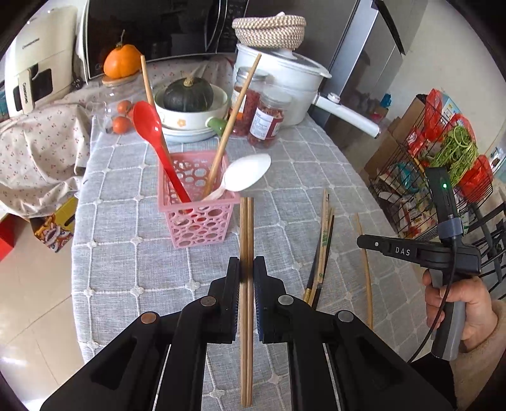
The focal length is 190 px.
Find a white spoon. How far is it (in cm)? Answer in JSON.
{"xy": [247, 172], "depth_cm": 17.6}
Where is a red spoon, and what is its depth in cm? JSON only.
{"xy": [149, 123], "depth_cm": 15.9}
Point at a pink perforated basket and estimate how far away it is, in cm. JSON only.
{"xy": [202, 228], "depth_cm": 21.7}
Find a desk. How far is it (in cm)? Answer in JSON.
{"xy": [126, 253], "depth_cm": 21.8}
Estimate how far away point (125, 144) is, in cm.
31.7
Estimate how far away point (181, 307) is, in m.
0.202
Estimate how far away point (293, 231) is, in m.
0.298
